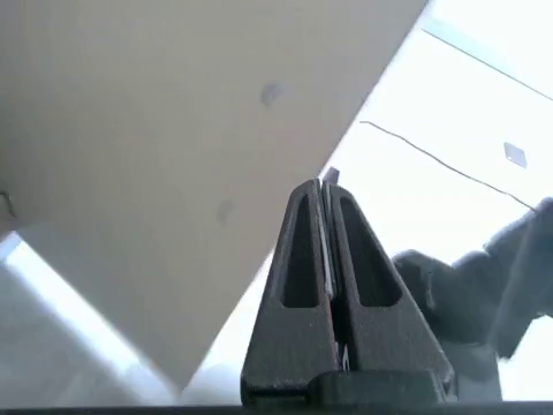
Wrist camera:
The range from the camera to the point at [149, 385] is seventy centimetres.
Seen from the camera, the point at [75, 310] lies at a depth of seventy centimetres.
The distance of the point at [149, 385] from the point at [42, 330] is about twenty-one centimetres.
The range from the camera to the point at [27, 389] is sixty-one centimetres.
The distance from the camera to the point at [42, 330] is sixty-six centimetres.
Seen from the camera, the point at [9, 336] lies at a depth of sixty-four centimetres.
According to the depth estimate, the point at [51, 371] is sixty-four centimetres from the camera.
